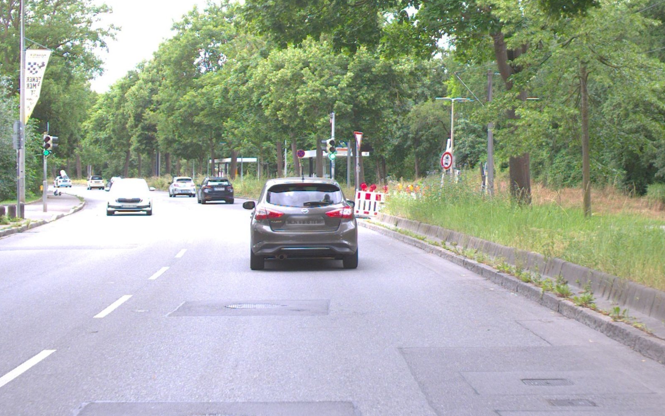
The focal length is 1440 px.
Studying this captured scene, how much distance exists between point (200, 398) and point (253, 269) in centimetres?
1423

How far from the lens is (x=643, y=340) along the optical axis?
12.6 metres

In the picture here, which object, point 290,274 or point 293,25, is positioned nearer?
point 290,274

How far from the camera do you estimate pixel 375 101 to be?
6198 centimetres

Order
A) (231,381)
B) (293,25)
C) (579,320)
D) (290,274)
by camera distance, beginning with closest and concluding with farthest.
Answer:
(231,381), (579,320), (290,274), (293,25)

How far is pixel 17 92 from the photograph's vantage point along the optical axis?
77.2 metres

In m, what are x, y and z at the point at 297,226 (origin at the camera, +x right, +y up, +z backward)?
(-0.54, -0.29, -22.42)

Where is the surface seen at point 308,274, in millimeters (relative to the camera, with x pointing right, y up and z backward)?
(-374, -1049, -22872)

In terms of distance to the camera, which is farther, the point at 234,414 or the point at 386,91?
the point at 386,91

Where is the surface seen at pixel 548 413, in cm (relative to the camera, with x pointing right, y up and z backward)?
(140, -133, -935)

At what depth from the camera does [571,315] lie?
52.0 ft

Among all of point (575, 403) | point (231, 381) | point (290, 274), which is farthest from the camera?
point (290, 274)

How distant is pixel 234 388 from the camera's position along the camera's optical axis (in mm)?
10420

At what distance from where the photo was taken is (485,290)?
1945 centimetres

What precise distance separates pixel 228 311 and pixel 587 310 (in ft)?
13.5

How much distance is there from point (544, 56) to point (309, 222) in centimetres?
854

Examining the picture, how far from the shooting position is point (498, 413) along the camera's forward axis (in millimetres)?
9330

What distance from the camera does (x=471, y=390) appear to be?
1025 cm

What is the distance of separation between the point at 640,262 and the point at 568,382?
4991 millimetres

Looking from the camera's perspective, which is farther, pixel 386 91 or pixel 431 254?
pixel 386 91

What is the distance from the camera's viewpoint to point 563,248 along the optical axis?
798 inches

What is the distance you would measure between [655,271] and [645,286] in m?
0.20

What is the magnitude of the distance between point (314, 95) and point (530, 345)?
4923 centimetres
